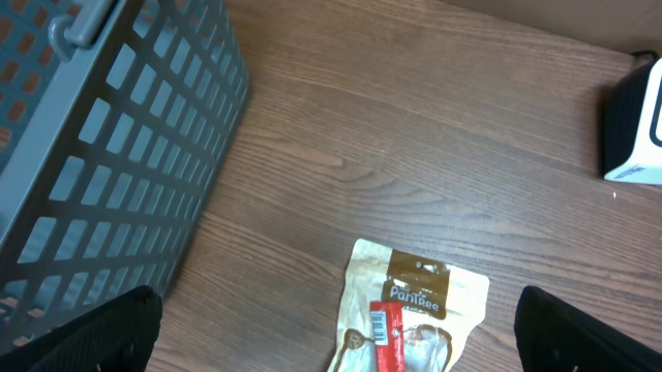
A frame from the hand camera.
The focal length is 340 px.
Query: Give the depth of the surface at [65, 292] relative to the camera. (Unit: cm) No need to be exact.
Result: 22 centimeters.
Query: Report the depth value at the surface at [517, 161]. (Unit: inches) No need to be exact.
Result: Roughly 16 inches from the viewpoint.
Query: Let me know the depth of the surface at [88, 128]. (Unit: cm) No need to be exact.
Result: It's about 19 centimeters away.
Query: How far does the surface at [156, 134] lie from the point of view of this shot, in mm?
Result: Roughly 254 millimeters from the viewpoint.
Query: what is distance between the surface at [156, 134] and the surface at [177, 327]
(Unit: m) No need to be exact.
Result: Best guess: 0.26 meters.
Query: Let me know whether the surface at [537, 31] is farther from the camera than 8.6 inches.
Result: Yep
